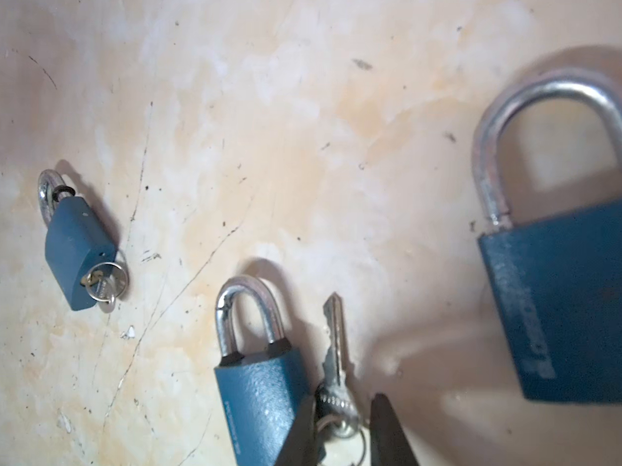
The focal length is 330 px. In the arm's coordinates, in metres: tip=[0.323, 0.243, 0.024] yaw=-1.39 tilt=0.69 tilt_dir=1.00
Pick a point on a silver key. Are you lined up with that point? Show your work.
Silver key: pixel (335, 396)
Spot straight below the gripper: (354, 401)
Offset right in the picture ~ -0.007 m
Offset up in the picture ~ 0.000 m
Picture right, in the arm's axes = (cos(yaw), sin(yaw)) = (cos(-1.39), sin(-1.39)) = (0.180, -0.984)
Picture up, in the arm's axes = (-sin(yaw), cos(yaw)) = (0.984, 0.180)
Move = offset right * picture right + offset up * picture up = -0.007 * (0.180, -0.984) + 0.000 * (0.984, 0.180) = (-0.001, 0.007) m
Goal = tip + move = (0.323, 0.243) + (-0.001, 0.007) = (0.322, 0.250) m
Length of the move = sqrt((-0.001)**2 + 0.007**2) = 0.007 m
Lined up (within 0.02 m)? 0.007 < 0.02, so yes
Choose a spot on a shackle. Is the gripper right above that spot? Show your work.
Shackle: pixel (582, 84)
Spot straight below the gripper: (354, 401)
Offset right in the picture ~ 0.057 m
Offset up in the picture ~ 0.079 m
Picture right, in the arm's axes = (cos(yaw), sin(yaw)) = (cos(-1.39), sin(-1.39)) = (0.180, -0.984)
Picture up, in the arm's axes = (-sin(yaw), cos(yaw)) = (0.984, 0.180)
Move = offset right * picture right + offset up * picture up = 0.057 * (0.180, -0.984) + 0.079 * (0.984, 0.180) = (0.088, -0.042) m
Goal = tip + move = (0.323, 0.243) + (0.088, -0.042) = (0.411, 0.201) m
Length of the move = sqrt(0.088**2 + (-0.042)**2) = 0.098 m
Lined up (within 0.02 m)? 0.098 >= 0.02, so no
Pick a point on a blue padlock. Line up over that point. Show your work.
Blue padlock: pixel (80, 247)
Spot straight below the gripper: (354, 401)
Offset right in the picture ~ -0.147 m
Offset up in the picture ~ 0.042 m
Picture right, in the arm's axes = (cos(yaw), sin(yaw)) = (cos(-1.39), sin(-1.39)) = (0.180, -0.984)
Picture up, in the arm's axes = (-sin(yaw), cos(yaw)) = (0.984, 0.180)
Move = offset right * picture right + offset up * picture up = -0.147 * (0.180, -0.984) + 0.042 * (0.984, 0.180) = (0.015, 0.152) m
Goal = tip + move = (0.323, 0.243) + (0.015, 0.152) = (0.338, 0.395) m
Length of the move = sqrt(0.015**2 + 0.152**2) = 0.153 m
Lined up before moving (within 0.02 m)? 0.153 >= 0.02, so no
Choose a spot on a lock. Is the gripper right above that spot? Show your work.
Lock: pixel (612, 280)
Spot straight below the gripper: (354, 401)
Offset right in the picture ~ 0.061 m
Offset up in the picture ~ 0.043 m
Picture right, in the arm's axes = (cos(yaw), sin(yaw)) = (cos(-1.39), sin(-1.39)) = (0.180, -0.984)
Picture up, in the arm's axes = (-sin(yaw), cos(yaw)) = (0.984, 0.180)
Move = offset right * picture right + offset up * picture up = 0.061 * (0.180, -0.984) + 0.043 * (0.984, 0.180) = (0.053, -0.052) m
Goal = tip + move = (0.323, 0.243) + (0.053, -0.052) = (0.376, 0.191) m
Length of the move = sqrt(0.053**2 + (-0.052)**2) = 0.074 m
Lined up (within 0.02 m)? 0.074 >= 0.02, so no
